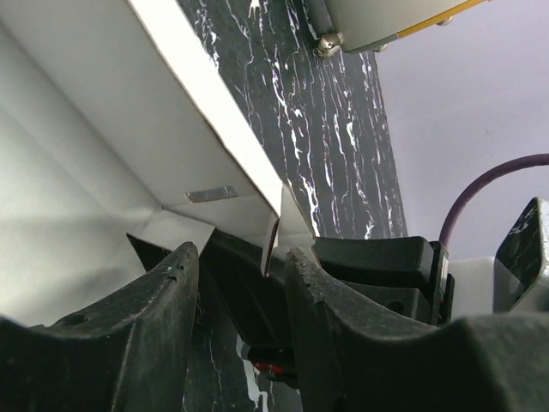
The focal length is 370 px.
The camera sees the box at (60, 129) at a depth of 153 millimetres.
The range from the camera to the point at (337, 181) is 436 millimetres.
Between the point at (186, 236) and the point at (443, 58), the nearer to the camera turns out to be the point at (186, 236).
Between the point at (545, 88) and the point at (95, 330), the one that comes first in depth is the point at (95, 330).
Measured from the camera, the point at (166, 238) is 178 millimetres away.
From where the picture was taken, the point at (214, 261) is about 189 millimetres away.
